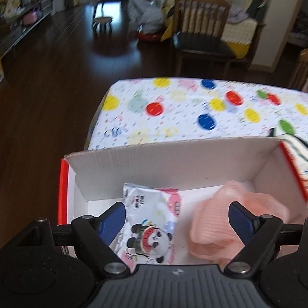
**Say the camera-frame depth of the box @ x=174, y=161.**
0.260 meters

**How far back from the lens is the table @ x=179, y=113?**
0.427 meters

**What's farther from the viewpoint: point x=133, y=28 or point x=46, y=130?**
point x=133, y=28

